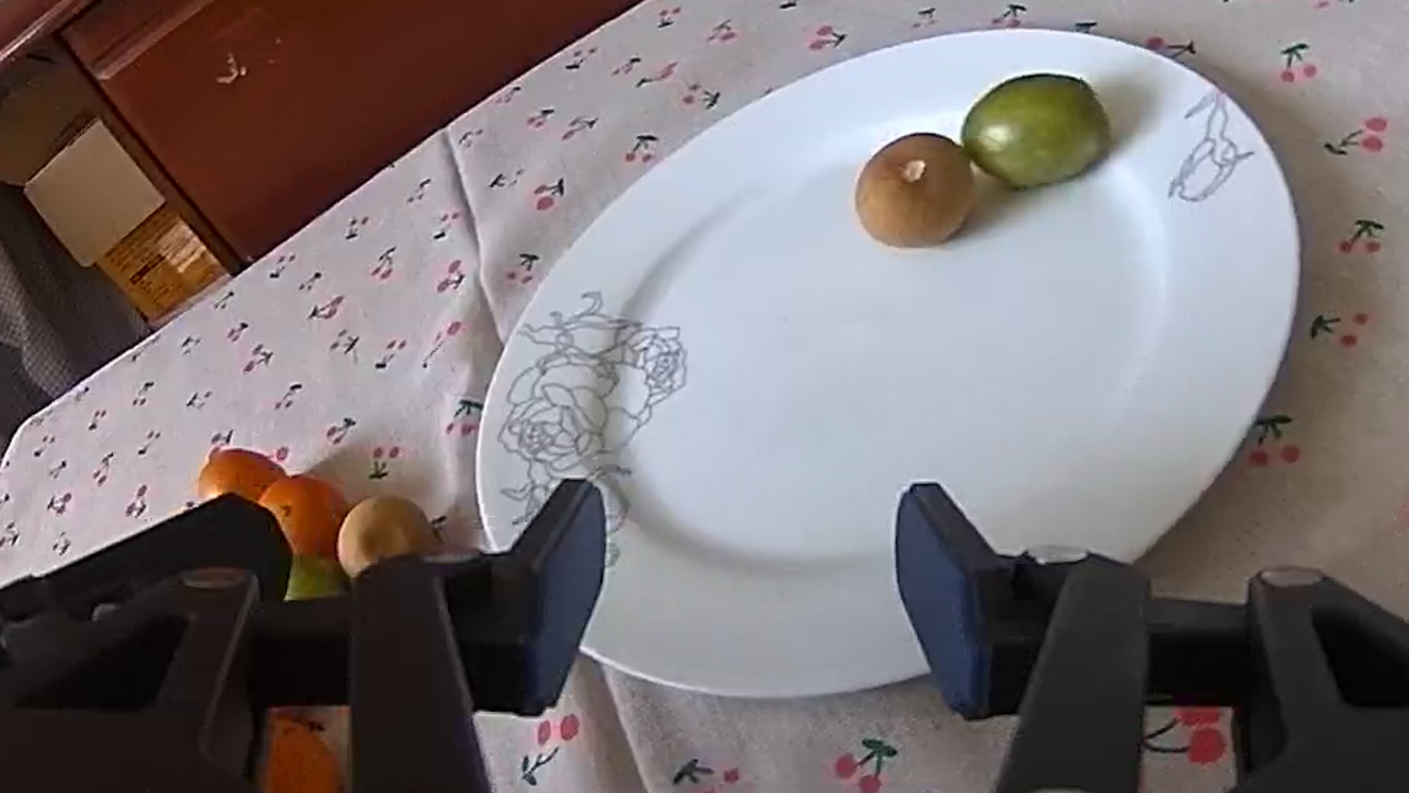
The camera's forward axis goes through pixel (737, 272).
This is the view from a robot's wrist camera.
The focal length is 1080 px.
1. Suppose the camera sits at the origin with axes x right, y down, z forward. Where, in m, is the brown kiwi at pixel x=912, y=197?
(0.041, -0.013, 0.258)
